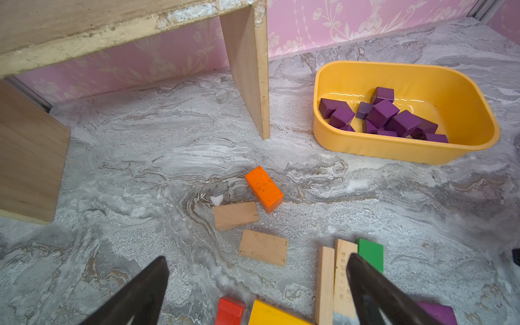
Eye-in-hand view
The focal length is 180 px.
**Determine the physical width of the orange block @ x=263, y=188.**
Around 3.3 centimetres across.

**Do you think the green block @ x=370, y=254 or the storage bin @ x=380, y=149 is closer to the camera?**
It looks like the green block is nearer.

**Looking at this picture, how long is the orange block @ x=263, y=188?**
It's 6.3 centimetres long.

